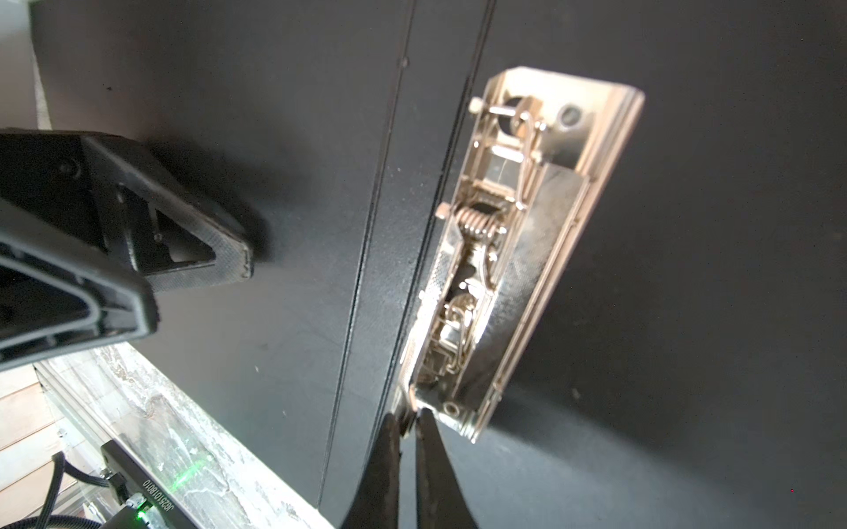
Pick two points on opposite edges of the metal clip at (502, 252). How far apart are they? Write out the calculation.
Real span ≈ 3.1 cm
Edges: (444, 224), (557, 279)
Apparent span = √((557 - 444)² + (279 - 224)²) = 126 px
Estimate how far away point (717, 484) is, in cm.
7.1
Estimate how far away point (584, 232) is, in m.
0.07
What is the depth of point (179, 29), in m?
0.11
